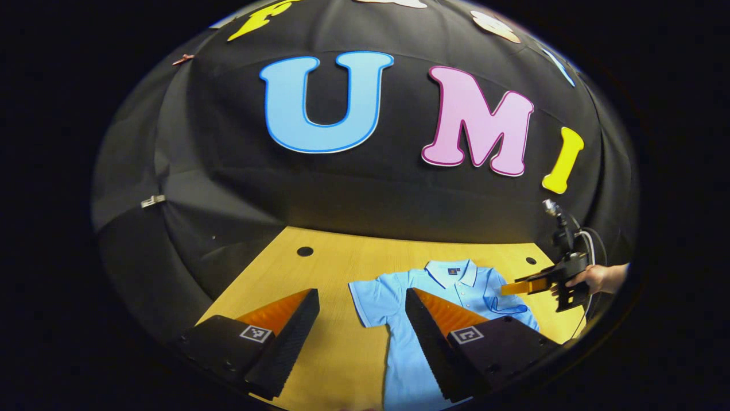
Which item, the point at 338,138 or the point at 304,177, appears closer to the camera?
the point at 338,138

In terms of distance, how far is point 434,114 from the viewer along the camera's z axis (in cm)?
35.0

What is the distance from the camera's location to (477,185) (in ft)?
1.47

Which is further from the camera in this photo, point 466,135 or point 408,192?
point 408,192

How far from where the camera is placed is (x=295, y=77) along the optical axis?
0.30 m

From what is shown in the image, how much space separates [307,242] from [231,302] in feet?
1.14

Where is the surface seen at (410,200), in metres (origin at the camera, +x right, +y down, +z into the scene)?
(0.128, -0.015, 0.503)

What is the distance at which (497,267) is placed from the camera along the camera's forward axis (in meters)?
0.47

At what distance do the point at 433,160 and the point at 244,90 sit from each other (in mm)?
544

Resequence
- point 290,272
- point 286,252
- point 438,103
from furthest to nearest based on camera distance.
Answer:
point 286,252
point 290,272
point 438,103

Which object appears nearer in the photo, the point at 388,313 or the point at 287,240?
the point at 388,313

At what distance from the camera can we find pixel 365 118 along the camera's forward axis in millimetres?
362

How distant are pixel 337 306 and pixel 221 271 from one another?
0.54m

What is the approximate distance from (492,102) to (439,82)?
0.15 m

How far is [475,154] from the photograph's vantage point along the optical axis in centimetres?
39.1

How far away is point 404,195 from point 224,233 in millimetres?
648

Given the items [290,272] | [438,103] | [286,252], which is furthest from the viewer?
[286,252]

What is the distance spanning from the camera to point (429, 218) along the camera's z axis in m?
0.54

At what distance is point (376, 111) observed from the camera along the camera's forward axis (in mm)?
353

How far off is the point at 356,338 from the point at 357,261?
0.908 feet

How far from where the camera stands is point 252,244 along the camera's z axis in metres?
0.60

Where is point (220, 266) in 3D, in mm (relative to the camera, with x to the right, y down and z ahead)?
(-573, 270, 522)

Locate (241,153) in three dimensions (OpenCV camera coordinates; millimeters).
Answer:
(-353, -172, 420)
